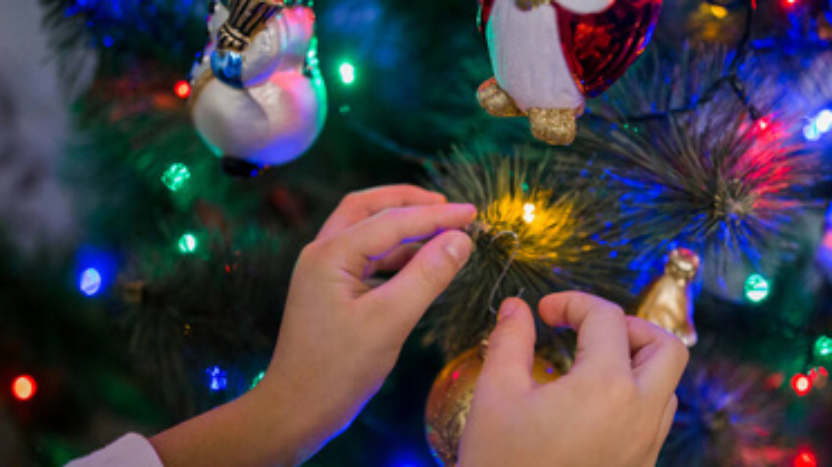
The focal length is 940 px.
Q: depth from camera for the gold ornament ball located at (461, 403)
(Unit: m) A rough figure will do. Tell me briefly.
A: It's roughly 0.38 m from the lens.
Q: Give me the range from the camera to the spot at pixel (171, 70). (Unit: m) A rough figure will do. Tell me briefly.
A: 0.48 m or so.
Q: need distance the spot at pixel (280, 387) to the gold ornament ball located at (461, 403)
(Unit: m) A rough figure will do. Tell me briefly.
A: Roughly 0.07 m.
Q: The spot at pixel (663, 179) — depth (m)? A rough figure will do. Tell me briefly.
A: That's 0.38 m.
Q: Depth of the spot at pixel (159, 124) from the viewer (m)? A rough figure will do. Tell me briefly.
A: Maybe 0.48 m.
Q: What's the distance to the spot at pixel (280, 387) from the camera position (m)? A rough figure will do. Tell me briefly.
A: Its depth is about 0.38 m.
